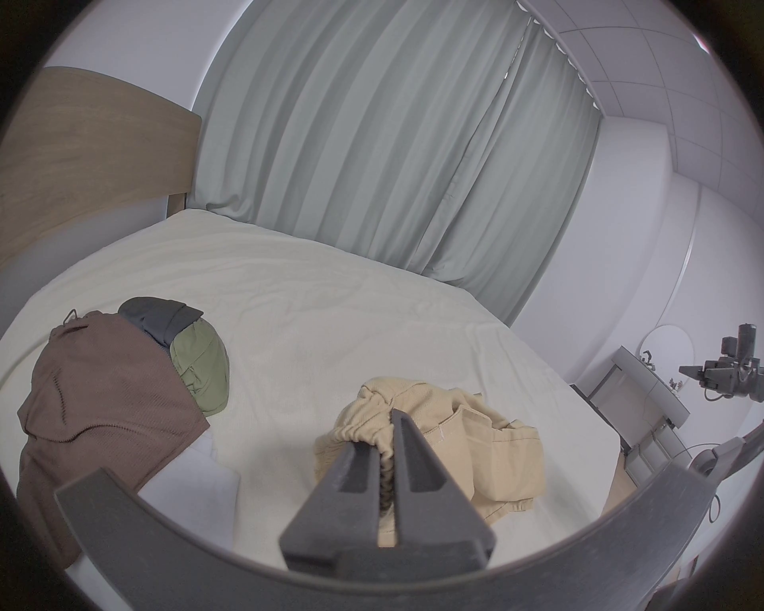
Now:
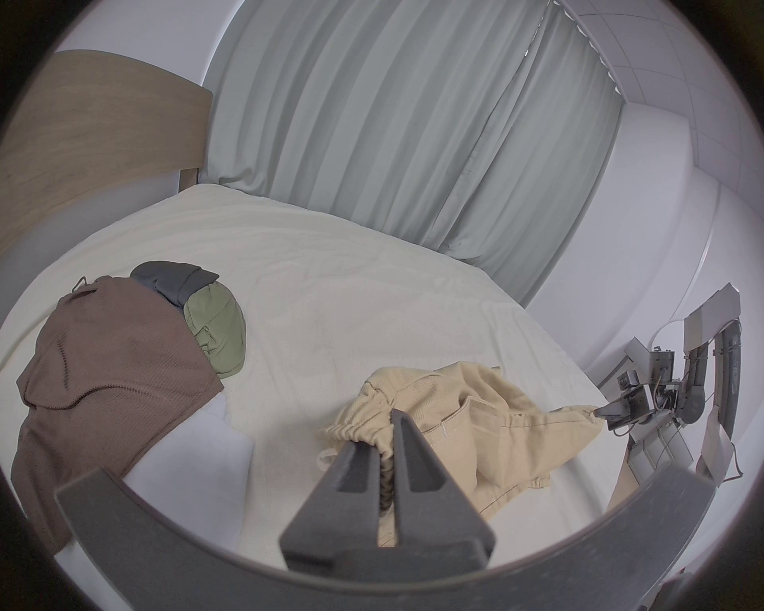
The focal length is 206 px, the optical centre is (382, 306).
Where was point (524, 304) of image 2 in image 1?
[509, 323]
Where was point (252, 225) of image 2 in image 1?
[237, 255]
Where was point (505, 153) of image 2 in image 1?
[486, 176]
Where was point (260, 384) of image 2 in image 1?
[244, 421]
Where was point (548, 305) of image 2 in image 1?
[534, 321]
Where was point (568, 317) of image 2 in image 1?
[554, 331]
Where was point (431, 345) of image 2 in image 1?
[411, 375]
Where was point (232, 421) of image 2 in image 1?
[218, 456]
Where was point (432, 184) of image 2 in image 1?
[415, 209]
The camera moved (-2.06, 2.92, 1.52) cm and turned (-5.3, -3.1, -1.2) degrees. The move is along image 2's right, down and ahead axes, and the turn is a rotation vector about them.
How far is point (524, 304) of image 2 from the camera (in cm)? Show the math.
Match in image 1: (509, 323)
Lens distortion: too large to triangulate
Depth: about 187.1 cm
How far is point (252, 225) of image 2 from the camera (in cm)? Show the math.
Match in image 1: (237, 255)
Lens distortion: too large to triangulate
Depth: about 57.1 cm
